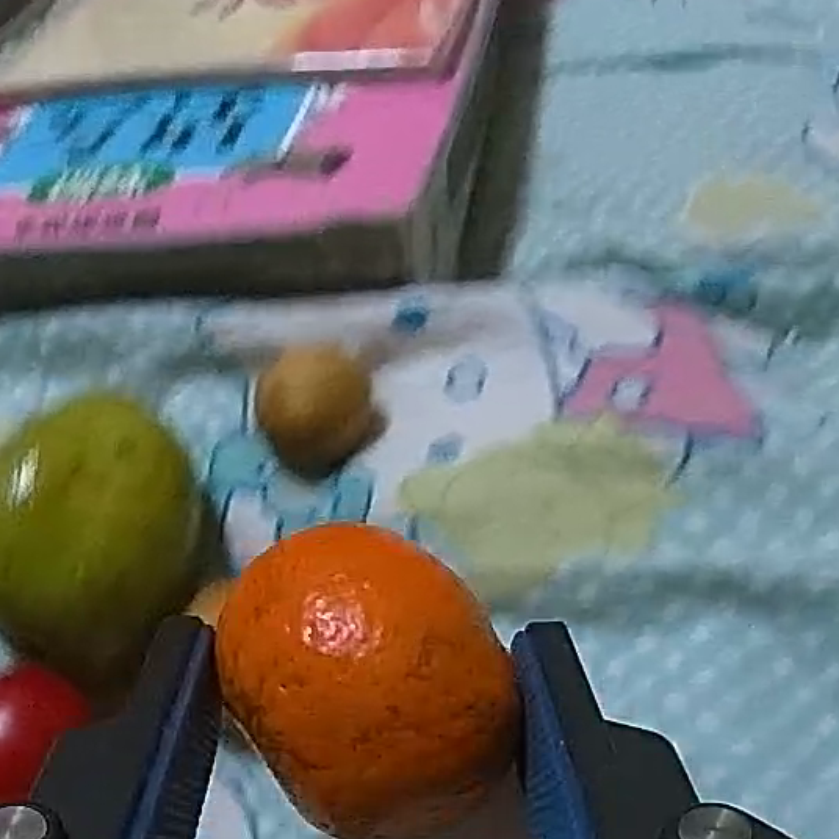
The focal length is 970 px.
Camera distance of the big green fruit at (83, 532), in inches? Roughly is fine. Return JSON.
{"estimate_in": 6}
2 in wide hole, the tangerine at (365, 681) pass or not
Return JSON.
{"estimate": true}
